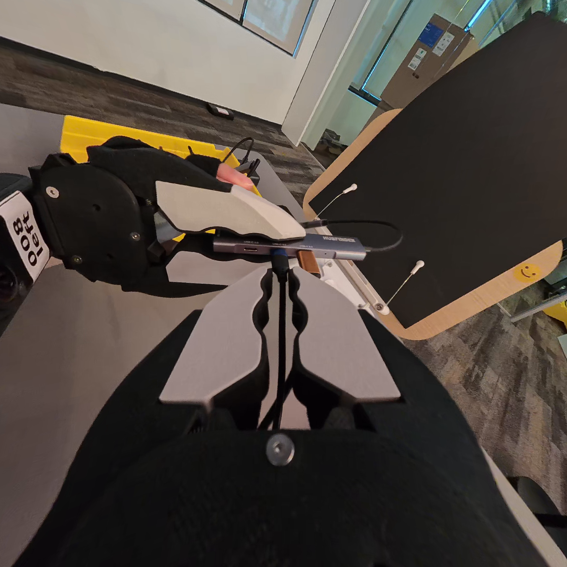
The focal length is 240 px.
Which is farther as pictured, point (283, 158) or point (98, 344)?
point (283, 158)

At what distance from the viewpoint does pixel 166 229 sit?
164mm

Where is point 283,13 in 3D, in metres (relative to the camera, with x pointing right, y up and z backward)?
(0.005, 2.745, -2.418)

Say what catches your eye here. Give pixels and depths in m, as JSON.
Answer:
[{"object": "slim grey hub", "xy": [334, 245], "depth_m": 0.166}, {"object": "grey bench", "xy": [61, 337], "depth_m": 0.289}, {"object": "yellow bin", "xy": [92, 132], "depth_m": 0.403}, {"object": "copper-coloured plug", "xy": [308, 260], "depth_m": 0.152}]

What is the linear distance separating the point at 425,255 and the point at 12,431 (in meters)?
0.530

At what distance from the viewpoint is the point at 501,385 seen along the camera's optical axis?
2.014m

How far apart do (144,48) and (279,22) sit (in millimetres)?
1398

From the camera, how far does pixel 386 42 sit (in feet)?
10.627

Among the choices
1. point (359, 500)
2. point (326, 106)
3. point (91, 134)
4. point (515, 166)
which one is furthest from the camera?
point (326, 106)

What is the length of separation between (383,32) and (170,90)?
2874 millimetres

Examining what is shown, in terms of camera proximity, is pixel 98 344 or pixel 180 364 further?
pixel 98 344

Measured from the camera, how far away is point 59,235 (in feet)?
0.451

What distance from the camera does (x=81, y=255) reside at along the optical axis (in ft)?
0.475

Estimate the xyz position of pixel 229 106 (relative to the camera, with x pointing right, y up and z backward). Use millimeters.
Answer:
(-627, 2076, -2784)

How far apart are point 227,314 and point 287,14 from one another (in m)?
3.625

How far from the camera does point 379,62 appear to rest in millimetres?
3429

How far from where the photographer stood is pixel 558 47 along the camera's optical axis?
1.098 feet

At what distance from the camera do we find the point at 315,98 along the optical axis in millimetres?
2897
